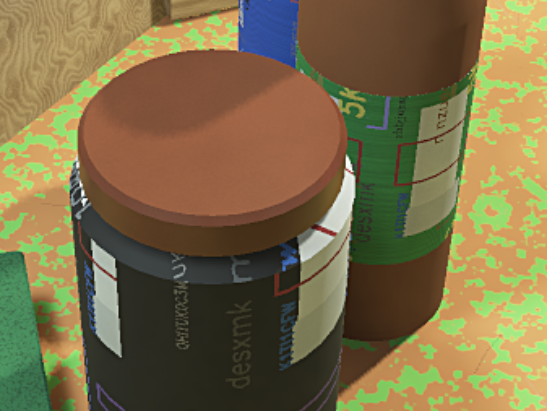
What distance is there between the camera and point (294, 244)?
37.7 cm

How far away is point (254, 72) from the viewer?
1.327 ft

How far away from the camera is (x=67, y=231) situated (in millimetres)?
552

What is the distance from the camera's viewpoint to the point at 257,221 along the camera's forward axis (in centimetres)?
36.2

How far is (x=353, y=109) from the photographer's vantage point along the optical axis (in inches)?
17.46

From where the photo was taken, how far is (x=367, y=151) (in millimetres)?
453

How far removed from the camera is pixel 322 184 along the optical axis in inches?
14.65
